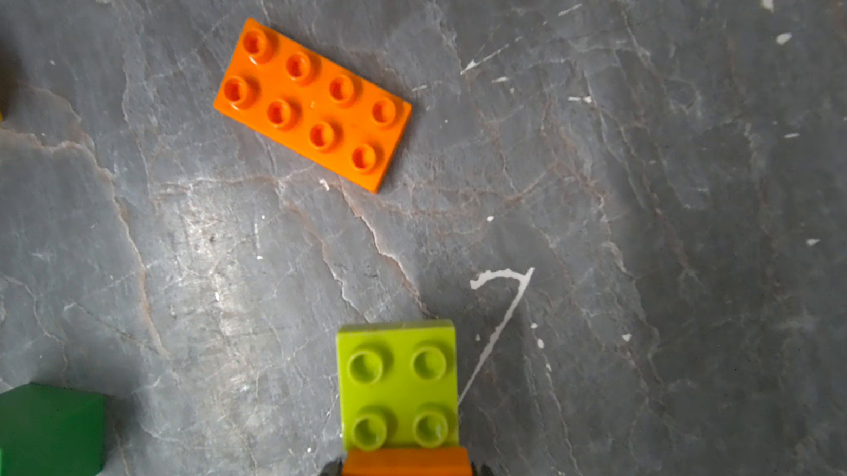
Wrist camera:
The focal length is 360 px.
To spot the green brick at (4, 456) near the beginning of an edge-to-edge sweep of the photo, should the sweep begin at the right or left edge?
A: right
B: left

B

After the wrist spins the camera 360 degrees about its viewing axis, where does the green brick at (4, 456) appear, left or right?
A: left
B: right

A

If someone blew on the orange plate at (293, 95) from the side facing the middle of the photo, which way would it drift in the image, left or right?
A: left
B: right

A

